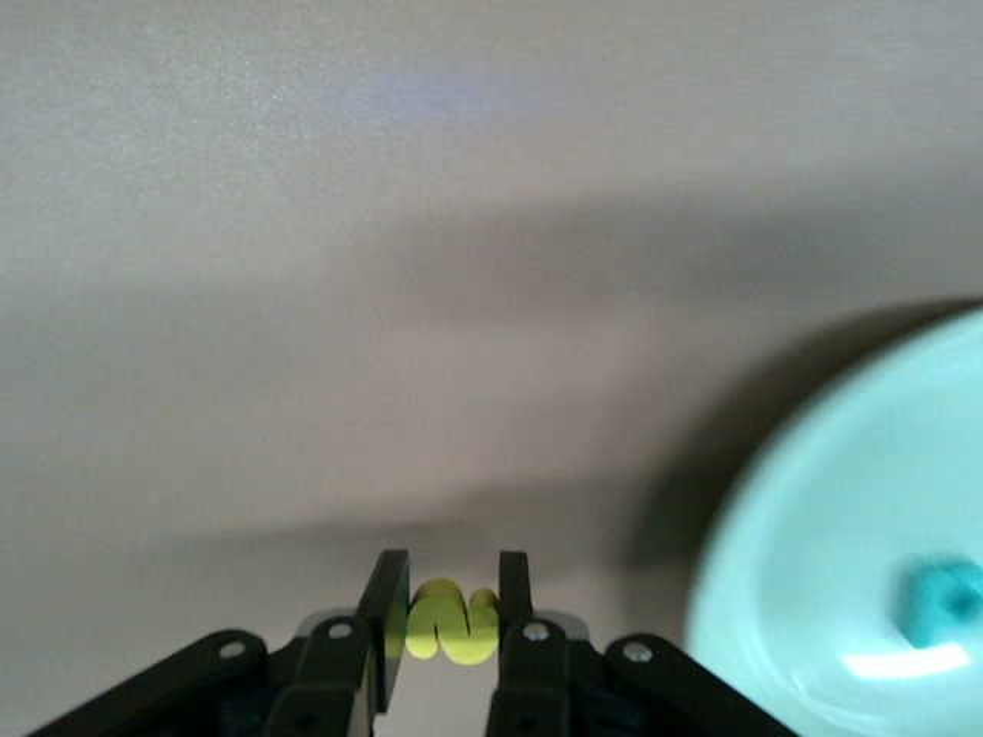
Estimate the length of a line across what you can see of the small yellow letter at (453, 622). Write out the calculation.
Physical span ≈ 1.6 cm
Edge pixels: (448, 658), (459, 588)
Span in the image = √((459 − 448)² + (658 − 588)²) = 71 px
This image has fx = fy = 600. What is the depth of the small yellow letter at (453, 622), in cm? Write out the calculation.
Distance = focal length × physical span ÷ span in the image = 600 × 1.6 ÷ 71 = 13.5 cm
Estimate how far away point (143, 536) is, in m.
0.185
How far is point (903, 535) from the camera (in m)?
0.187
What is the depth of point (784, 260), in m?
0.165
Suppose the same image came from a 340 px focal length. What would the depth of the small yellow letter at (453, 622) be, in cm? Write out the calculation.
Distance = focal length × physical span ÷ span in the image = 340 × 1.6 ÷ 71 = 7.7 cm
